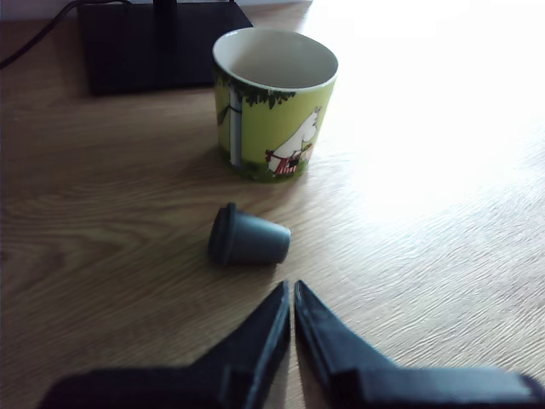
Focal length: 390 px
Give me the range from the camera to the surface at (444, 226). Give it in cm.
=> 27.0 centimetres or so.
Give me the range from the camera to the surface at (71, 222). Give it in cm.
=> 23.7 centimetres or so.
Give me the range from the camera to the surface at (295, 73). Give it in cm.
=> 28.8 centimetres or so.
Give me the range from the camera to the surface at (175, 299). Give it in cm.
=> 21.0 centimetres or so.
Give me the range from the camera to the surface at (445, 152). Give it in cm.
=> 33.0 centimetres or so.
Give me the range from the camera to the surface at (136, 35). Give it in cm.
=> 39.5 centimetres or so.
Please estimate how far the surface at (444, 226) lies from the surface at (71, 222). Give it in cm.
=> Roughly 24.4 centimetres in a straight line.
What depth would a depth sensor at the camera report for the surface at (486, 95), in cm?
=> Roughly 41.1 centimetres.
